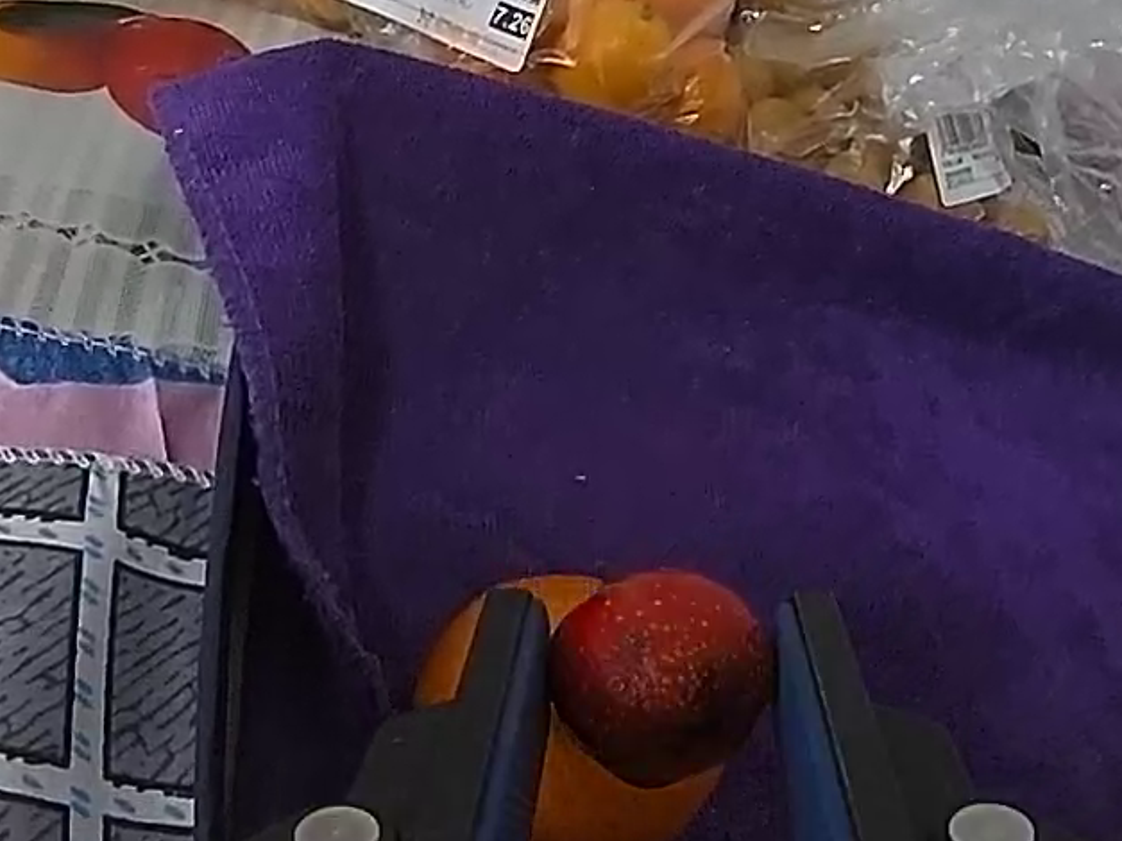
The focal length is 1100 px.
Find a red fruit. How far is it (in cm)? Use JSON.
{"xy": [661, 671], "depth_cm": 10.9}
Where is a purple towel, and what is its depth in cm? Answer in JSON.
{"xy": [532, 333], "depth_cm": 21.3}
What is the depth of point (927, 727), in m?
0.093
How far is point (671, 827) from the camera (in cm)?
13.5
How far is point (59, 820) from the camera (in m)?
0.114
